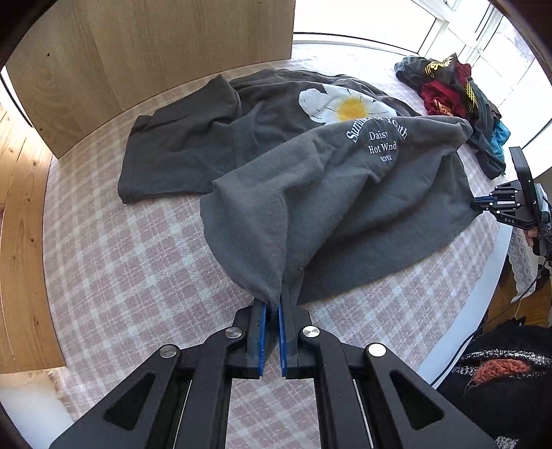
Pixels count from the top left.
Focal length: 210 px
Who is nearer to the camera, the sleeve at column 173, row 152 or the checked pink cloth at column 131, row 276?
The checked pink cloth, by the look of it.

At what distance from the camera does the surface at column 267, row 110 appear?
Roughly 27.8 centimetres.

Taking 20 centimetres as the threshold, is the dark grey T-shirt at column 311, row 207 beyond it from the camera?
No.

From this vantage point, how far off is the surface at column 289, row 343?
About 7.5 centimetres from the camera.

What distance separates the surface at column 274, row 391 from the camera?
Roughly 17.6 centimetres from the viewpoint.

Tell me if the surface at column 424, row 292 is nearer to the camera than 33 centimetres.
Yes.

